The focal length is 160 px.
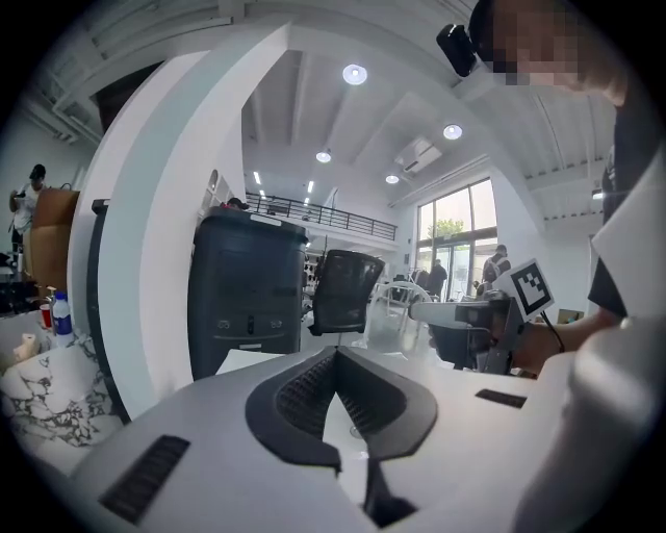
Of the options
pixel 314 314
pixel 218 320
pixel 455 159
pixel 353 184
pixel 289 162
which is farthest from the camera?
pixel 353 184

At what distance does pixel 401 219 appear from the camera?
6.42 meters

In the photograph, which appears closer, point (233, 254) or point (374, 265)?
point (233, 254)

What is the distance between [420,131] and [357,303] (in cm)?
541.9

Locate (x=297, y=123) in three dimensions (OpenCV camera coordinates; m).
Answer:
(-1.122, -4.695, 3.976)

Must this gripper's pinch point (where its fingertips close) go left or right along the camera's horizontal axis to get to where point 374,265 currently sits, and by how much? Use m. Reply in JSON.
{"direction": "right", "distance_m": 0.300}

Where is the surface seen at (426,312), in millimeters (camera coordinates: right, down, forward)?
(119, 57, 177)

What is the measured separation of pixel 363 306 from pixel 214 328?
1.02 meters

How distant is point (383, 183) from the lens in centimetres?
610.2

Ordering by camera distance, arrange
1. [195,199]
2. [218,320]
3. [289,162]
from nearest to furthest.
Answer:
[195,199] → [218,320] → [289,162]

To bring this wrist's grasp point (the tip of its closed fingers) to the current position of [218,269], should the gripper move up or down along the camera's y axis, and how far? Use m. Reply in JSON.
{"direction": "up", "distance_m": 0.048}

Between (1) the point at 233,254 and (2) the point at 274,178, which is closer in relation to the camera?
(1) the point at 233,254

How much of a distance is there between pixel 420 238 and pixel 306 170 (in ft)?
17.19

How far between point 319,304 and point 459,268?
5138mm

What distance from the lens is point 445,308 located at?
0.526ft

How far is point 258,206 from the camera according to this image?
523.3cm

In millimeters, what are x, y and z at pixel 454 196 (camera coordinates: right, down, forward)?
(4277, -2500, 4392)

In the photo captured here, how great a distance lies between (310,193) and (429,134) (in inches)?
187.46

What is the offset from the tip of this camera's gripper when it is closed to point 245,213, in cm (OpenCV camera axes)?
(-34.6, -26.4, 44.1)

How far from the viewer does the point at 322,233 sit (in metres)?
5.86

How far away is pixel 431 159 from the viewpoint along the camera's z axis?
4.14 meters

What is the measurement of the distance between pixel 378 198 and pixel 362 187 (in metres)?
0.85

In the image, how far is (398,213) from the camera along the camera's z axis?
662.0 centimetres

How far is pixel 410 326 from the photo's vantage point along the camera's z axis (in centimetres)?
263.4

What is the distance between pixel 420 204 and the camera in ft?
18.40

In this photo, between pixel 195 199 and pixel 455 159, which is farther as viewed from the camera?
pixel 455 159

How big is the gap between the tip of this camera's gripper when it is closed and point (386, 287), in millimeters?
417
